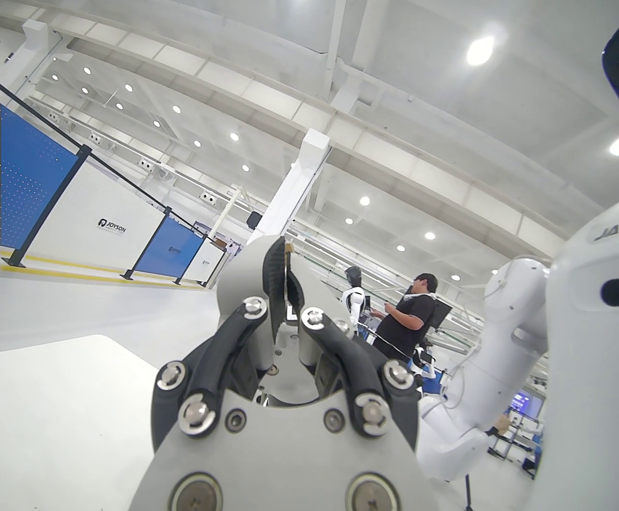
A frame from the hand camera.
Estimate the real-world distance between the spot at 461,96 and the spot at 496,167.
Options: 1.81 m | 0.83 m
1.81 m
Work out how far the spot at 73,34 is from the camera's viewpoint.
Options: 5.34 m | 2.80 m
5.34 m
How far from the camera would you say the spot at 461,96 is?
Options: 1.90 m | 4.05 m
4.05 m
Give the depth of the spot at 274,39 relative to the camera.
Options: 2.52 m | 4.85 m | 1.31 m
4.85 m
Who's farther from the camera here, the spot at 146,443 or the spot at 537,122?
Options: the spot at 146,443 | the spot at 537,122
the spot at 537,122
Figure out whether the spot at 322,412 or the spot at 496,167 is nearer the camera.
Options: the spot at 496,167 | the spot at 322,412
the spot at 322,412
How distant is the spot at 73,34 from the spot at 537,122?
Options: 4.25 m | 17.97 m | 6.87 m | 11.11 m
11.11 m
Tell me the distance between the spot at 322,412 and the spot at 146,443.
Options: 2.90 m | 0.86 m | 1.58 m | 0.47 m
0.47 m
